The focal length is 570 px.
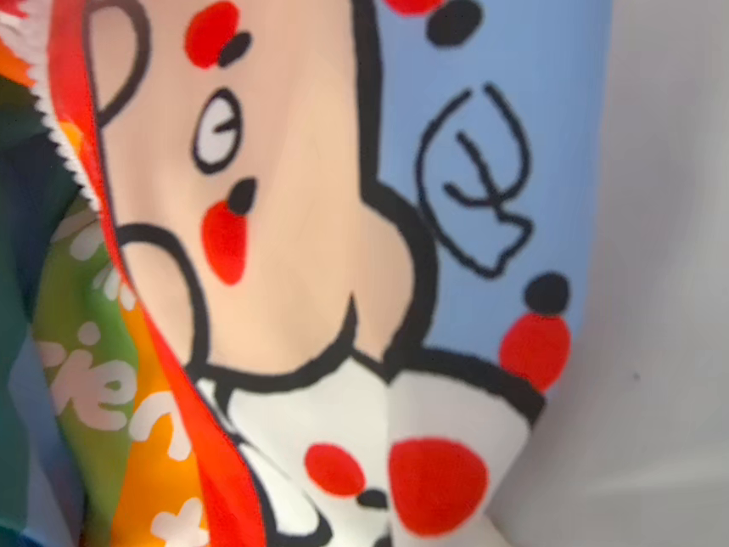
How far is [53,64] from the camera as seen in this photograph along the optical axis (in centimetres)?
12.6

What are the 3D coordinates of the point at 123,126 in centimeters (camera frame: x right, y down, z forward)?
(-4.3, -2.5, 10.6)

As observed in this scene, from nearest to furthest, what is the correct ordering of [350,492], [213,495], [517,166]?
[517,166] < [350,492] < [213,495]

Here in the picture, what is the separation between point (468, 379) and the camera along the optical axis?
6.9 centimetres

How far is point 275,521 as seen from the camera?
0.365 ft

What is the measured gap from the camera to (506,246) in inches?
2.59

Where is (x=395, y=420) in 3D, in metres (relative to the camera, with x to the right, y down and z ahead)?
(0.004, 0.017, 0.072)

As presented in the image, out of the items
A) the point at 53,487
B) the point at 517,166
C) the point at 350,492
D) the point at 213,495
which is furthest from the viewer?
the point at 53,487

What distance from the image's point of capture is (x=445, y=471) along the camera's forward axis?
7.1 centimetres

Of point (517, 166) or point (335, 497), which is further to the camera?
point (335, 497)

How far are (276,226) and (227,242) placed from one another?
0.036ft

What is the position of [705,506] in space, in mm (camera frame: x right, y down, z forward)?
(70, 44, 114)

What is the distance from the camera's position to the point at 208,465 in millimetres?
123

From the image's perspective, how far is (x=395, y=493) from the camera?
73 mm

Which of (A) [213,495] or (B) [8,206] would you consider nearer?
(A) [213,495]

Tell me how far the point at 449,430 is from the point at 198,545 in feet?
0.485

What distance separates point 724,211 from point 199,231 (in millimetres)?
93

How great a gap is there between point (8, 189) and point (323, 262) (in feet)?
0.453

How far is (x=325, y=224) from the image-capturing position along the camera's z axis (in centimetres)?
8.1

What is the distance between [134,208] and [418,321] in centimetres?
6.1

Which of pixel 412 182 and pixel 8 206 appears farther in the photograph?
pixel 8 206

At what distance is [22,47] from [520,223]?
0.415 ft

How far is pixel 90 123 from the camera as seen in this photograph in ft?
0.367
